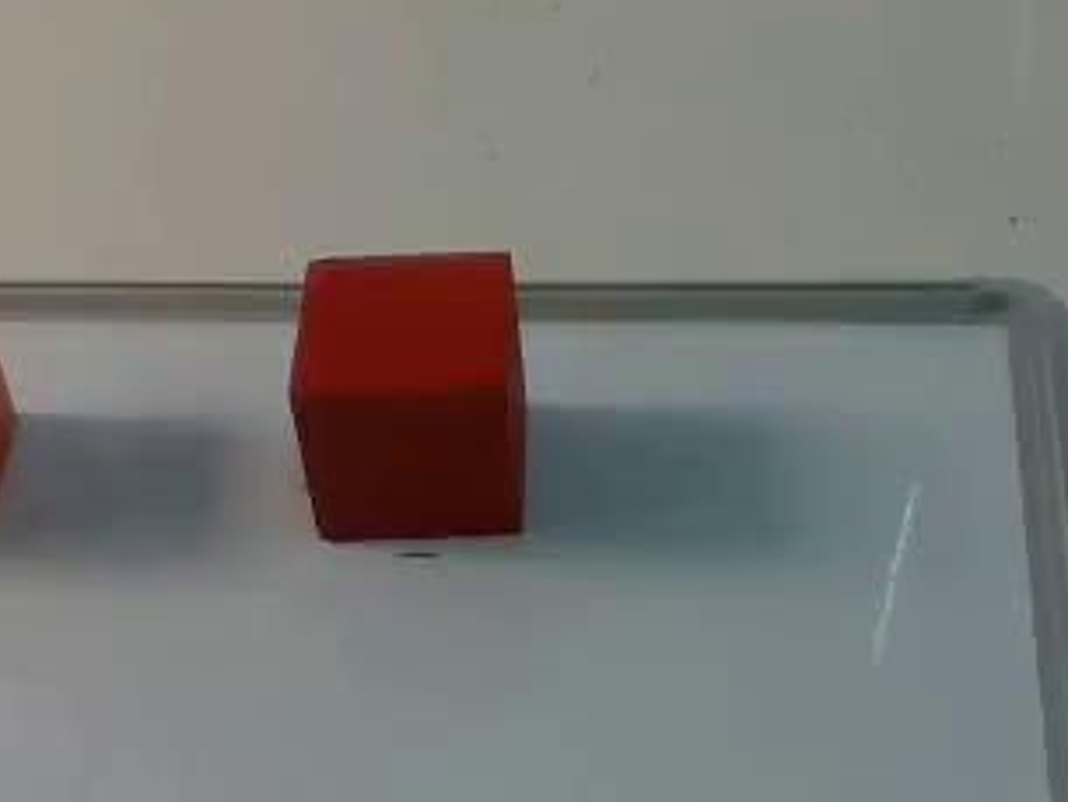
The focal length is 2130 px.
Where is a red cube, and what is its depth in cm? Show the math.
Position in the image: (404, 365)
Edges: (402, 256), (413, 536)
Size in the image = sqrt((413 - 402)^2 + (536 - 256)^2) = 280 px
True size ≈ 6.7 cm
Distance = focal length * true size / size in the image = 2130 * 6.7 / 280 = 51.0 cm
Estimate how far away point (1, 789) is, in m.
0.48
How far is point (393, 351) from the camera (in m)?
0.49
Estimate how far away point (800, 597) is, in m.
0.51
